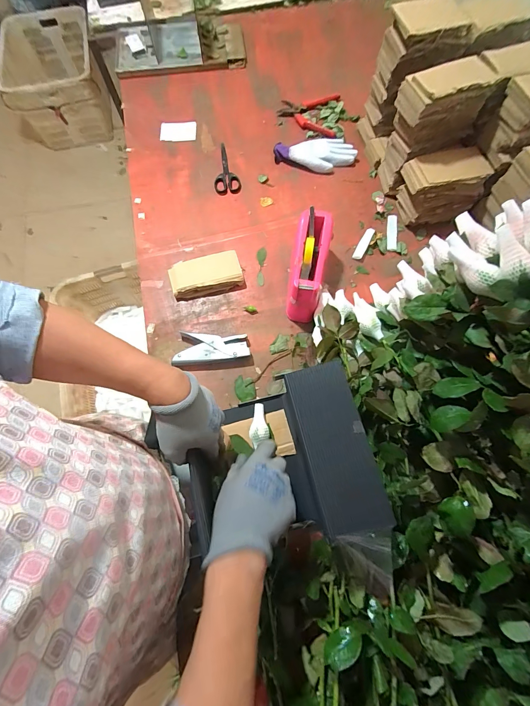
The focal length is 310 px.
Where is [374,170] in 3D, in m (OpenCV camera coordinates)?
(0.278, -0.464, 0.783)

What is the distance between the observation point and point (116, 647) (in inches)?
8.76

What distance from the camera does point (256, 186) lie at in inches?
30.51

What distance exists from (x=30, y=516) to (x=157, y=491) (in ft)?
0.58

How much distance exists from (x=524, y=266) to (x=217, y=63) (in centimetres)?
103.4

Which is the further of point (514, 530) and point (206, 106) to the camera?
point (206, 106)

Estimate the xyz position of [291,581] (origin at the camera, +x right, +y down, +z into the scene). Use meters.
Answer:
(0.040, 0.345, 0.465)

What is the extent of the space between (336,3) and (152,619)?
170.8 cm

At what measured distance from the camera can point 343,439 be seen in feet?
1.31

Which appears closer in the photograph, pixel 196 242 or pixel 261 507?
pixel 261 507

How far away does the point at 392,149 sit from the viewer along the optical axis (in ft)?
2.31

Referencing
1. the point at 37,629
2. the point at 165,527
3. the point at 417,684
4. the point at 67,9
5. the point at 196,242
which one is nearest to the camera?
the point at 37,629

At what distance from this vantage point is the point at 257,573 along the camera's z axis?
1.036ft

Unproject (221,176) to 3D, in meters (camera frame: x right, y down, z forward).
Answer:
(-0.109, -0.444, 0.776)

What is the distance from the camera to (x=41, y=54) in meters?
1.80

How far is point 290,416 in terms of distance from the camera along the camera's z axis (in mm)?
563

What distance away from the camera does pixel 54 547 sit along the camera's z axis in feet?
0.62

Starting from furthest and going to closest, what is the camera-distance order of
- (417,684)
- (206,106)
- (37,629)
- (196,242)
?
(206,106), (196,242), (417,684), (37,629)

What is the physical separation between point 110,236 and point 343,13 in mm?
1394

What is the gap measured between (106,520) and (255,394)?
0.38 metres

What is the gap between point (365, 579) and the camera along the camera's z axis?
0.43 m

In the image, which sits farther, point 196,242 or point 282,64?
point 282,64

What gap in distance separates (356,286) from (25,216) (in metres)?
1.86
